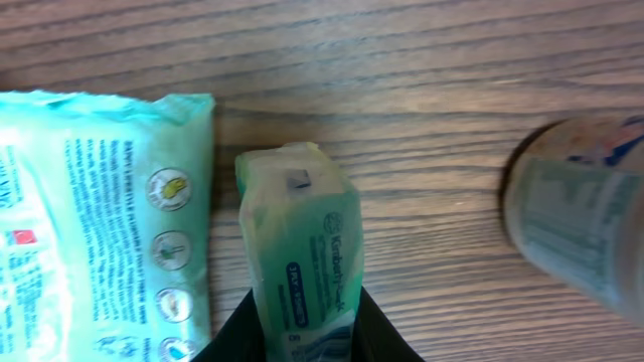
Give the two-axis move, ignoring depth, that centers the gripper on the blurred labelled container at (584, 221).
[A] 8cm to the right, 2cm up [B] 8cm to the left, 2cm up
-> A
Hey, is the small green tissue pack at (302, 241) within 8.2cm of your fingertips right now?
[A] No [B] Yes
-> B
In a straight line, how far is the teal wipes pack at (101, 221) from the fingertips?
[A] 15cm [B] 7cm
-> B
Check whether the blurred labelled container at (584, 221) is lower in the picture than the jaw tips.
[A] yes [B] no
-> B
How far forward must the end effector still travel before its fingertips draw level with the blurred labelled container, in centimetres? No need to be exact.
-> 1cm
